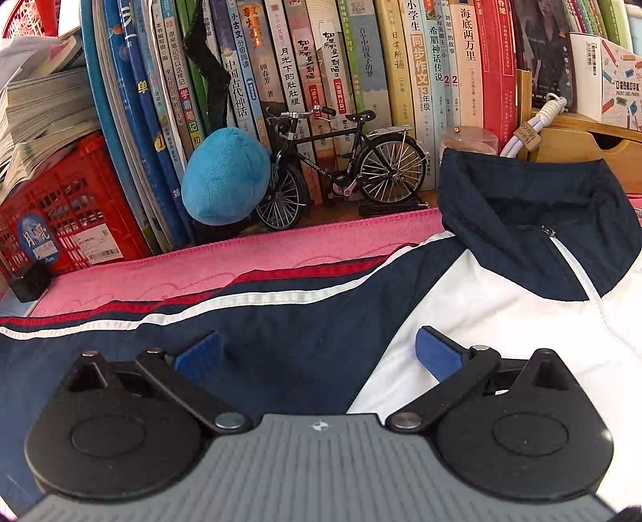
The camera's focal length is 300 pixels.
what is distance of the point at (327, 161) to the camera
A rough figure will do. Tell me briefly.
Close to 0.25 metres.
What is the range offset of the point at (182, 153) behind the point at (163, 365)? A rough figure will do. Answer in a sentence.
My estimate is 0.14 metres.
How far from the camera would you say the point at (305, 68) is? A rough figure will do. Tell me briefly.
Roughly 0.21 metres.
